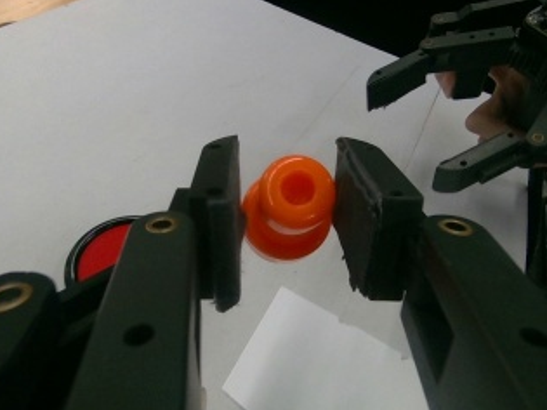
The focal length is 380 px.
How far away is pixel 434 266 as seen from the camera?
2.80 inches

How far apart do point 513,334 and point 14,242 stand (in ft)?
0.80

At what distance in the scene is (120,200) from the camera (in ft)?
0.81

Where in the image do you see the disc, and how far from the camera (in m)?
(101, 252), 0.209 m

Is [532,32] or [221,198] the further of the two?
[532,32]

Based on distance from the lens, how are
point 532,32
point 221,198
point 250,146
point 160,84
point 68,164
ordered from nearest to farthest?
point 221,198
point 532,32
point 68,164
point 250,146
point 160,84

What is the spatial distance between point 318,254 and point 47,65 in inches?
11.10

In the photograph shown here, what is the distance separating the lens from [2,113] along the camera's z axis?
0.27m

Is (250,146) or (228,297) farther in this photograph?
(250,146)

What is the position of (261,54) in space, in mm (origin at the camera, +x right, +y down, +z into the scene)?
(-14, -162, 406)

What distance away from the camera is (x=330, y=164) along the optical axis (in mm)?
316

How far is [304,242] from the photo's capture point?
0.351 feet

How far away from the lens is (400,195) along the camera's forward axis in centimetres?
8.2

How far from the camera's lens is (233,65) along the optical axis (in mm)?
382

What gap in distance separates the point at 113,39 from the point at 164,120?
131 mm

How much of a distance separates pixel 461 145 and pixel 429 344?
34.4 cm

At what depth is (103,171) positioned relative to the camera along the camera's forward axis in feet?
0.85

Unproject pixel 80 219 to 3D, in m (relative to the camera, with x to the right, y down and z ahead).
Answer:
(-0.121, 0.009, 0.233)
